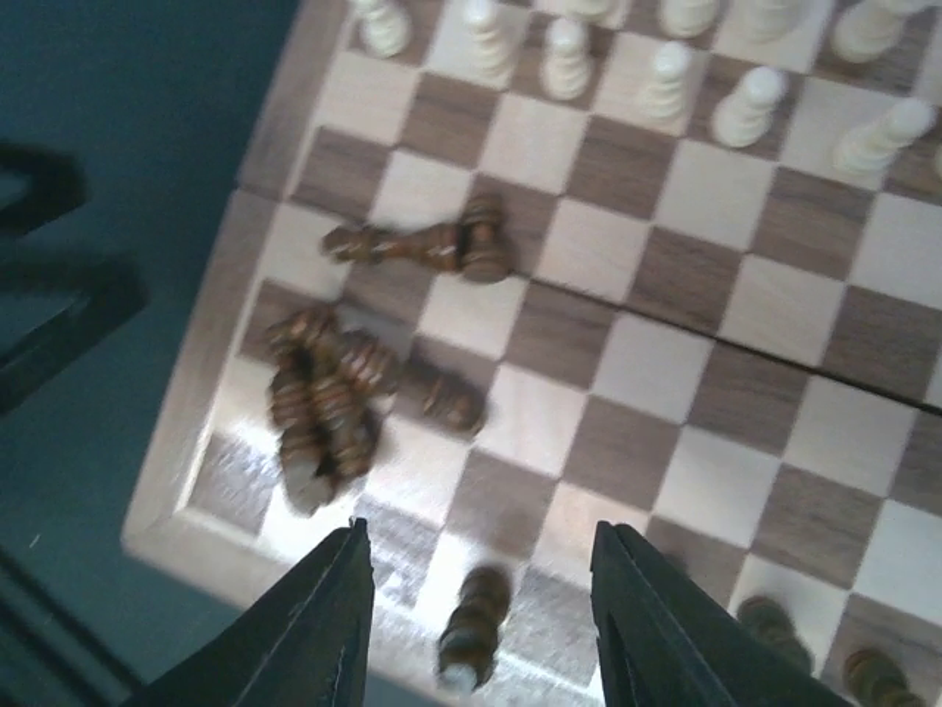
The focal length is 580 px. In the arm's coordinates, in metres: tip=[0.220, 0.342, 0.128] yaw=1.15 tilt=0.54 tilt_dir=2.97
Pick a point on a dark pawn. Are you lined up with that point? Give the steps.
Dark pawn: at (468, 641)
Spot straight below the gripper: (521, 476)
Error right in the picture ≈ -0.010 m
Error up in the picture ≈ -0.036 m
Picture right, in the arm's axes = (cos(yaw), sin(yaw)) = (cos(1.15), sin(1.15)) = (0.408, 0.913)
Picture up, in the arm's axes = (-sin(yaw), cos(yaw)) = (-0.913, 0.408)
Move = error right × picture right + error up × picture up = -0.010 × (0.408, 0.913) + (-0.036) × (-0.913, 0.408) = (0.029, -0.024) m
Target = tip + move = (0.220, 0.342) + (0.029, -0.024) = (0.249, 0.318) m
Length of the move = √(0.029² + (-0.024)²) = 0.038 m
Lined up (within 0.02 m)? 0.038 ≥ 0.02, so no
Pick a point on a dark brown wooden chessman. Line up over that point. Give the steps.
Dark brown wooden chessman: at (468, 246)
Spot straight below the gripper: (521, 476)
Error right in the picture ≈ -0.014 m
Error up in the picture ≈ 0.074 m
Picture right, in the arm's axes = (cos(yaw), sin(yaw)) = (cos(1.15), sin(1.15)) = (0.408, 0.913)
Picture up, in the arm's axes = (-sin(yaw), cos(yaw)) = (-0.913, 0.408)
Move = error right × picture right + error up × picture up = -0.014 × (0.408, 0.913) + 0.074 × (-0.913, 0.408) = (-0.073, 0.017) m
Target = tip + move = (0.220, 0.342) + (-0.073, 0.017) = (0.147, 0.359) m
Length of the move = √((-0.073)² + 0.017²) = 0.075 m
Lined up to begin with (within 0.02 m)? 0.075 ≥ 0.02, so no
